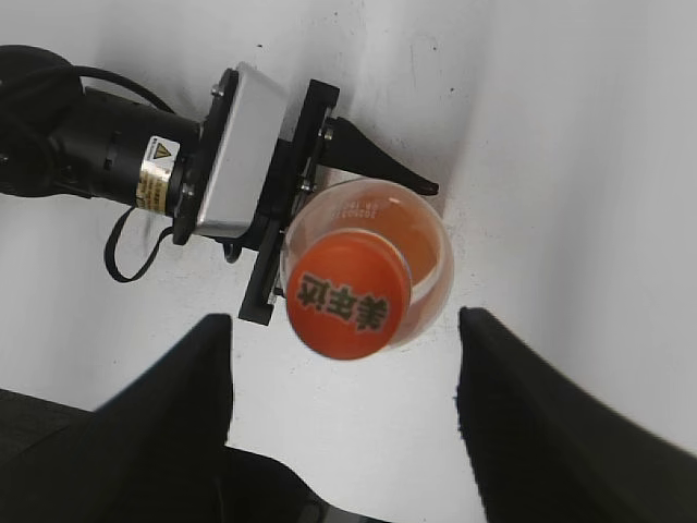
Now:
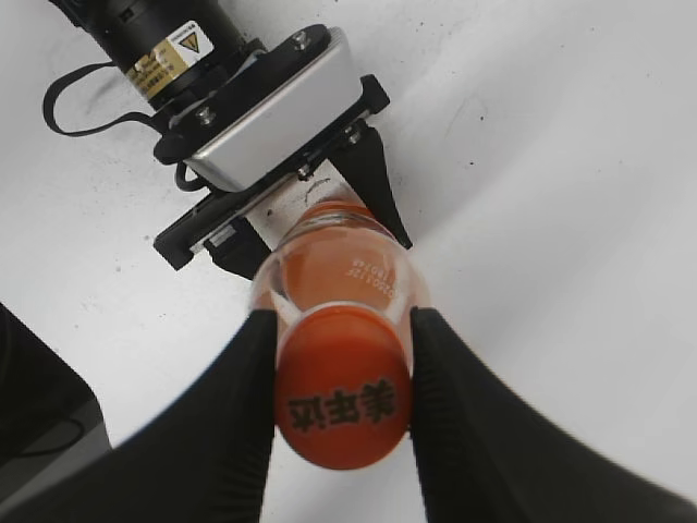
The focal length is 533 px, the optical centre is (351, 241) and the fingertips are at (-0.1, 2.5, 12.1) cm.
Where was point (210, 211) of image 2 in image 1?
[261, 263]
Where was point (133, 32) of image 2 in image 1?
[120, 173]
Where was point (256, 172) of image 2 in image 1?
[249, 206]
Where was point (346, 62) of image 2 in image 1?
[260, 80]
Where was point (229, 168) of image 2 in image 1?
[225, 215]
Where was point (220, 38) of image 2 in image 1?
[181, 134]
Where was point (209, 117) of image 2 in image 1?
[190, 189]
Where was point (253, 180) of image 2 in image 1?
[251, 213]
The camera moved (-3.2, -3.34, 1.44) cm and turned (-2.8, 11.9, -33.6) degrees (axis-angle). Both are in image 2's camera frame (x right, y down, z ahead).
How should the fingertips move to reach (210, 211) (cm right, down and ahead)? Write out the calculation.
Match in image 1: (261, 263)
Lens distortion: small
With the camera's turn undone = (261, 263) rotated by (2.8, -11.9, 33.6) degrees = (158, 149)
Disparity in y = 149 − 211 = -62 px
Pixels from centre = 149 − 241 = -92 px
Depth = (focal length × move down − pixels from centre × move ahead) ÷ disparity = (533 × (-3.34) − (-92) × 1.44) ÷ (-62) = (-1780.22 − (-132.48)) ÷ (-62) = -1647.74 ÷ (-62) = 26.6 cm
Right of the camera = (x − centre x) × depth ÷ focal length = (210 − 351) × 26.6 ÷ 533 = -7.0 cm
Down from the camera = (y − centre y) × depth ÷ focal length = (211 − 241) × 26.6 ÷ 533 = -1.5 cm
From the fingertips = (right, down, depth) − fingertips = (-7.0, -1.5, 26.6) − (-0.1, 2.5, 12.1) = (-6.9, -4.0, 14.5) cm
Is that point where the fingertips would close? no
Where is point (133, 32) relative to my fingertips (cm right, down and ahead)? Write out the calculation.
Match in image 1: (120, 173)
Lens distortion: small
With the camera's turn undone = (120, 173) rotated by (2.8, -11.9, 33.6) degrees = (74, -27)
Disparity in x = 74 − 133 = -59 px
Pixels from centre = 74 − 351 = -277 px
Depth = (focal length × move right − pixels from centre × move ahead) ÷ disparity = (533 × (-3.2) − (-277) × 1.44) ÷ (-59) = (-1705.6 − (-398.88)) ÷ (-59) = -1306.72 ÷ (-59) = 22.1 cm
Right of the camera = (x − centre x) × depth ÷ focal length = (133 − 351) × 22.1 ÷ 533 = -9.0 cm
Down from the camera = (y − centre y) × depth ÷ focal length = (32 − 241) × 22.1 ÷ 533 = -8.7 cm
From the fingertips = (right, down, depth) − fingertips = (-9.0, -8.7, 22.1) − (-0.1, 2.5, 12.1) = (-8.9, -11.2, 10.0) cm
Is that point where the fingertips would close? no
